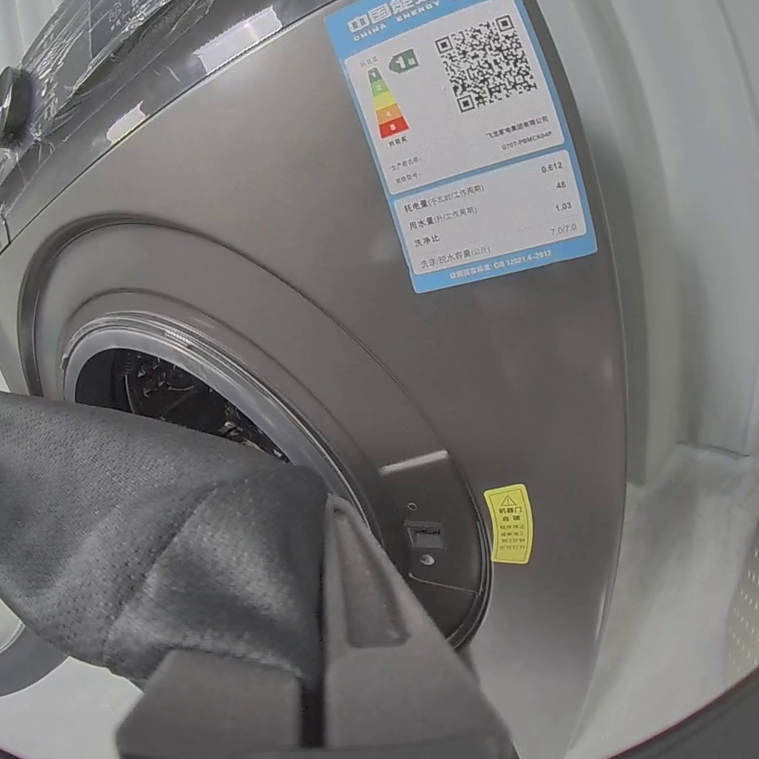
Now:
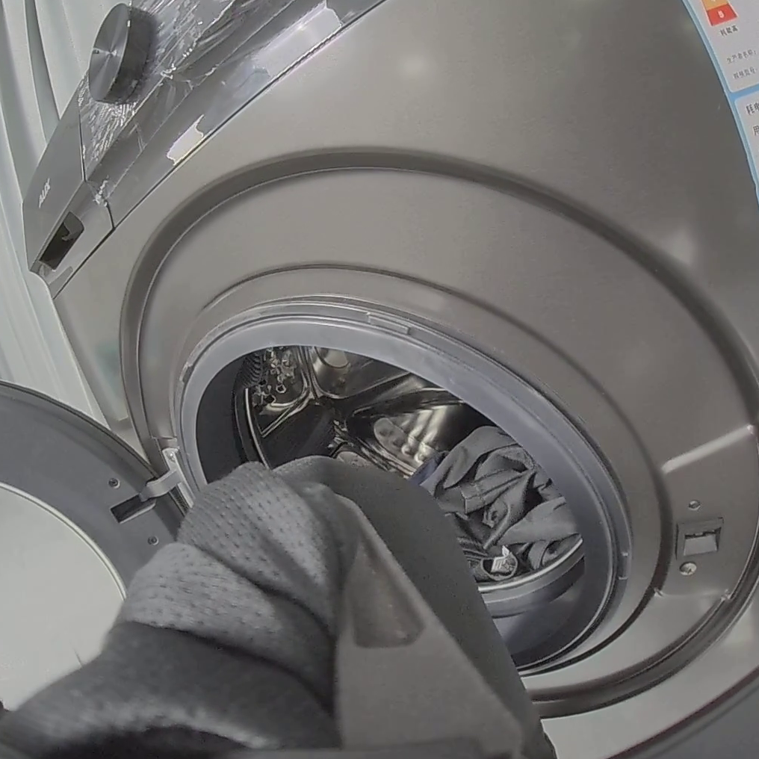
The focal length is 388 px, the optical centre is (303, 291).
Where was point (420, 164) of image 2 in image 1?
[187, 230]
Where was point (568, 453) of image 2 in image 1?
[305, 449]
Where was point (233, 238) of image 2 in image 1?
[88, 263]
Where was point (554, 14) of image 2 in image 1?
[264, 129]
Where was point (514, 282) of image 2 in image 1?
[251, 319]
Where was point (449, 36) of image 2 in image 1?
[199, 142]
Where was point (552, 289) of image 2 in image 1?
[274, 328]
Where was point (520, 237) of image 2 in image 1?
[249, 289]
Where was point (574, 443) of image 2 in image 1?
[304, 442]
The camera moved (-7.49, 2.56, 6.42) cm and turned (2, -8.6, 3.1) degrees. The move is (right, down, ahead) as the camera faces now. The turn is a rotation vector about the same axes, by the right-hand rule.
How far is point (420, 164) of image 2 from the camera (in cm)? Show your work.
Match in image 1: (187, 230)
Lens distortion: small
Without the rotation = (187, 230) rotated by (-2, 8.6, -3.1) degrees = (246, 250)
Parallax in x = 246 - 420 = -174 px
Pixels from centre = 246 - 303 = -57 px
Depth = (focal length * move right - pixels from centre * move ahead) / parallax = (388 * (-7.49) - (-57) * 6.42) / (-174) = (-2906.12 - (-365.94)) / (-174) = -2540.18 / (-174) = 14.6 cm
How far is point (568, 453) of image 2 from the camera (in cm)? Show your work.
Match in image 1: (305, 449)
Lens distortion: too large to triangulate
Depth: about 13.4 cm
